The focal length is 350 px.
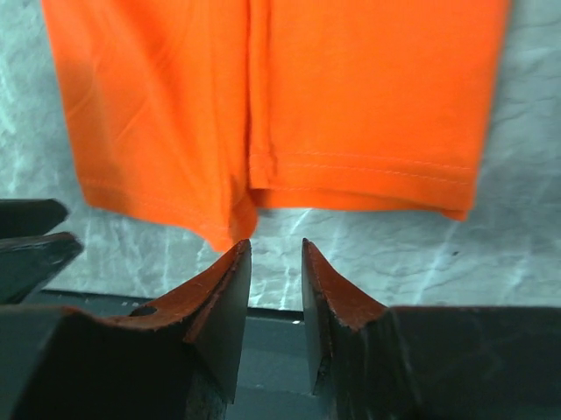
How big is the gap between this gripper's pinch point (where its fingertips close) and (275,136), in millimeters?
54

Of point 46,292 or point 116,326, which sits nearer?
point 116,326

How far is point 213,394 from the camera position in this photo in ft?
0.28

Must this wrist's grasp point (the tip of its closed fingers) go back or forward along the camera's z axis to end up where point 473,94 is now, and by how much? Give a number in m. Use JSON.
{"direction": "back", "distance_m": 0.019}

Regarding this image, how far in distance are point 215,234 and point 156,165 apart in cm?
5.0

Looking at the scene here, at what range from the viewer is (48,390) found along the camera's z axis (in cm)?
3.3

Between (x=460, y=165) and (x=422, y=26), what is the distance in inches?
2.20

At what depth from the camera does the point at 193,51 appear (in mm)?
160

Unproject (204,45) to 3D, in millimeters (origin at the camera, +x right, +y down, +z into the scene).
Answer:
(-38, -75, 156)

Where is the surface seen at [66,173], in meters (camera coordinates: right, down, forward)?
(-0.150, -0.023, 0.232)

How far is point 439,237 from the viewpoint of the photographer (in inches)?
6.52

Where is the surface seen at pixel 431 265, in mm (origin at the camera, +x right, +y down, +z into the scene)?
(73, 29, 173)

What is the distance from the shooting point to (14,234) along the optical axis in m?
0.19

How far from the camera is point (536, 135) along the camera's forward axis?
0.14m

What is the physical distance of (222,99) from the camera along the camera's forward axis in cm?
15.9

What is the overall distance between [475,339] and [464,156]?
0.403ft

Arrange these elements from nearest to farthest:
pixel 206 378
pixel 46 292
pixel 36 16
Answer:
pixel 206 378, pixel 36 16, pixel 46 292

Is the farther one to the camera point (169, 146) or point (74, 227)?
point (74, 227)

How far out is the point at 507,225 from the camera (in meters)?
0.15

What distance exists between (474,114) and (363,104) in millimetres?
43

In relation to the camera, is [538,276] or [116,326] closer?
[116,326]

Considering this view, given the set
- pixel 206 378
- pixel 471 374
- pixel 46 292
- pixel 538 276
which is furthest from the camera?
pixel 46 292

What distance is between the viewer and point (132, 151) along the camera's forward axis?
7.55 inches

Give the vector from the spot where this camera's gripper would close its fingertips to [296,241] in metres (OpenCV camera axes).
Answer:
(0.010, 0.000, 0.044)

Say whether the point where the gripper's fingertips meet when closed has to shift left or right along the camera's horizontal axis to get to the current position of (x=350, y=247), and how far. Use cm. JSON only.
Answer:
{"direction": "right", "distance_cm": 3.9}

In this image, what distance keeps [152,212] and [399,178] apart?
0.453 ft

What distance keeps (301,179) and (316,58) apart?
0.06 metres
